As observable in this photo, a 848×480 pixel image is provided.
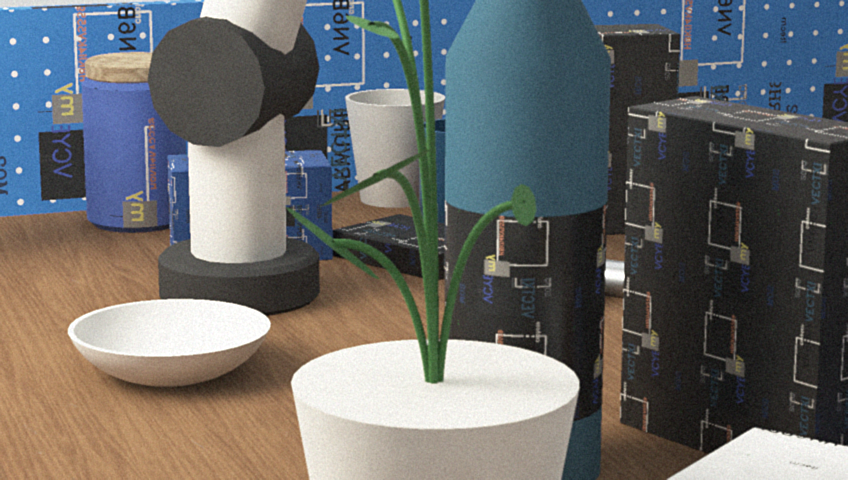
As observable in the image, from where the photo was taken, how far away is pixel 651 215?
3.730ft

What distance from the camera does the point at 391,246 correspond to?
152.6 cm

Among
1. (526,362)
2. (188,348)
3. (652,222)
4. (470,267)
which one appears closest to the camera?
(526,362)

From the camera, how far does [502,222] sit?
103.3 cm

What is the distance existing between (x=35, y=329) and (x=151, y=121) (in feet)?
0.992

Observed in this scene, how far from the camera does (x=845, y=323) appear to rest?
3.507ft

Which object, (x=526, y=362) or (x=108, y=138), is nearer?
(x=526, y=362)

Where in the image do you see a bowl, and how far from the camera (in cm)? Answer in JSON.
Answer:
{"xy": [169, 336], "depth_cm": 132.0}

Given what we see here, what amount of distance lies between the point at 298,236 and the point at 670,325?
1.580ft

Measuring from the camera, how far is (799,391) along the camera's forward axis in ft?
3.520

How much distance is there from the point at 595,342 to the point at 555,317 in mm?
36

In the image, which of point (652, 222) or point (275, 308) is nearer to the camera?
point (652, 222)

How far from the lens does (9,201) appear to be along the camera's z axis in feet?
5.841

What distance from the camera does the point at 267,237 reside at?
141.9cm

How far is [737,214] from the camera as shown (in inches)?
42.80

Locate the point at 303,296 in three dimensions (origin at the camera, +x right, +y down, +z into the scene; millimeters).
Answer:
(-87, 41, 1422)

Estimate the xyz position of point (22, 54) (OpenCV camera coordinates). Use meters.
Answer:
(-0.356, -0.165, 1.755)

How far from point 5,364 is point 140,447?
0.193m

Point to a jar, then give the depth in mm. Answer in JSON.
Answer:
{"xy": [125, 146], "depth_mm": 1626}
